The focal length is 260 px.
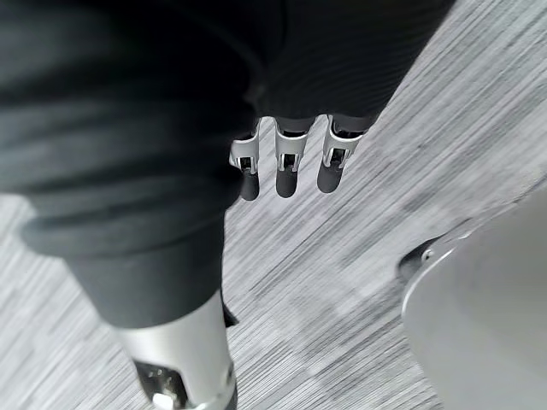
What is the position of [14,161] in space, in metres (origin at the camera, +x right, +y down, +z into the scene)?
(-0.042, -0.009, 0.042)

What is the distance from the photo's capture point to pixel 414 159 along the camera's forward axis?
51.0 centimetres

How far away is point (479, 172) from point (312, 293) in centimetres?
39.9

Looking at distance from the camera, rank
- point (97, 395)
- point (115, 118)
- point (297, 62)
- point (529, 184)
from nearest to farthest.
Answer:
point (115, 118) → point (297, 62) → point (529, 184) → point (97, 395)

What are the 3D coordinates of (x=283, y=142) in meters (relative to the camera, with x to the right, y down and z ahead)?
(0.010, -0.044, 0.157)

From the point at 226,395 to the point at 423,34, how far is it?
4.43 inches

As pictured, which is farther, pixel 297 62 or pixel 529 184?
pixel 529 184

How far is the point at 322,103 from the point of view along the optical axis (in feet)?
0.283

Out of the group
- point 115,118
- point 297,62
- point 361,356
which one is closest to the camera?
point 115,118

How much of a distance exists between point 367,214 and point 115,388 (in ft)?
3.088

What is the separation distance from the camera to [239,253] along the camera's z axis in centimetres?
66.0

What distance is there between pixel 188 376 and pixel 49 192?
0.050 m

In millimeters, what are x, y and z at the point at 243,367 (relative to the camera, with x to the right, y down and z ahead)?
(-60, 386, 659)

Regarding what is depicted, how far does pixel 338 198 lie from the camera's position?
566mm

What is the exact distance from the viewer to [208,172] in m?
0.054

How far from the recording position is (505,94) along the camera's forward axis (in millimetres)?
455

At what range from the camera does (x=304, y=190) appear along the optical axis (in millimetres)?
595

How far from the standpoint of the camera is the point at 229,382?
0.076 m

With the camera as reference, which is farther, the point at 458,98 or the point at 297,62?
the point at 458,98

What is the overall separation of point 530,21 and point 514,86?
115 millimetres

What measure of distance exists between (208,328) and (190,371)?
0.037 feet

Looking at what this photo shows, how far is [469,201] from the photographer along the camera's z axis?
1.565ft

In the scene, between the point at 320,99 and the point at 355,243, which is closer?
the point at 320,99
